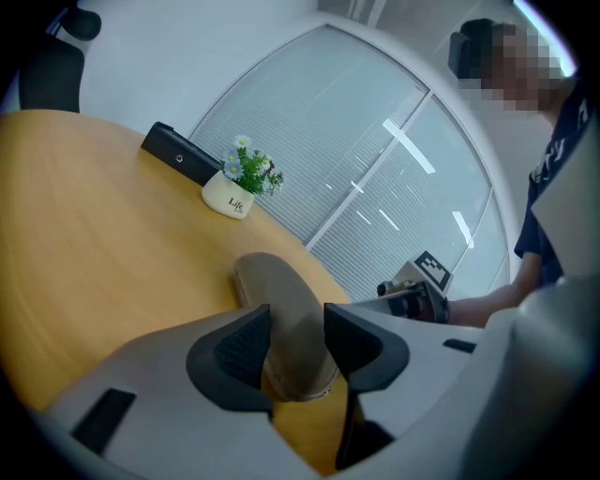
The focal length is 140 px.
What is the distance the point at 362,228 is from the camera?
79.7 cm

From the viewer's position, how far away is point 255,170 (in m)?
0.297

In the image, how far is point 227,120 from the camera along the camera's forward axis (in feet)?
2.328

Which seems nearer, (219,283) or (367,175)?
(219,283)

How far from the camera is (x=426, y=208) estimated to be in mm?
766

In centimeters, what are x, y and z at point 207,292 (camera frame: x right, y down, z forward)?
(-9.3, 5.7, 12.4)

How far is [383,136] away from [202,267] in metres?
1.080

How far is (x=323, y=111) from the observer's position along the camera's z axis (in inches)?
27.11

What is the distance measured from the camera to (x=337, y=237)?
2.652ft

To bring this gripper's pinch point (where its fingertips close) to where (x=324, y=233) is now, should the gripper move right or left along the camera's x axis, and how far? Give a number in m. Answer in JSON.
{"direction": "right", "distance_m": 0.142}

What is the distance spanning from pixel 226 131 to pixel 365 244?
112.7cm

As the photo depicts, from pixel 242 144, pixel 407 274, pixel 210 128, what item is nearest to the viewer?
pixel 407 274

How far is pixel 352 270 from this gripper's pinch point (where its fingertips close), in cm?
81.6

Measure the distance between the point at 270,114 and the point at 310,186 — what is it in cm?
52.6

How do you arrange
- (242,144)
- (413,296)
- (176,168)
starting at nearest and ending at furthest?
(413,296), (242,144), (176,168)

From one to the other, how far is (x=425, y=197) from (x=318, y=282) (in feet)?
3.163

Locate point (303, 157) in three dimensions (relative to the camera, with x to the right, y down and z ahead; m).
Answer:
(0.026, -0.459, 0.746)

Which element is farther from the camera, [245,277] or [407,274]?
[407,274]

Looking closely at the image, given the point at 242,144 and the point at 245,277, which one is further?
the point at 242,144

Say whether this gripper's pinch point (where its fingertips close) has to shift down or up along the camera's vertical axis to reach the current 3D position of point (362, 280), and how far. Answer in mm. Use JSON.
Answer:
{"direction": "down", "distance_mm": 228}

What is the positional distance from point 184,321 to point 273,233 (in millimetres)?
403

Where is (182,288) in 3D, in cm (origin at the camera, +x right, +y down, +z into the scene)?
(-10.8, 4.7, 10.5)

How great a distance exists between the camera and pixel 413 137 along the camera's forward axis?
26.86 inches

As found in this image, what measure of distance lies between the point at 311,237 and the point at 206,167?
618mm

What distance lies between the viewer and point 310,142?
72.9 cm

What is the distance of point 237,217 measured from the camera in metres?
0.345

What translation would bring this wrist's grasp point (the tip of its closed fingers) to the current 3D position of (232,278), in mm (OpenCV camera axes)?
(-94, 0, 59)
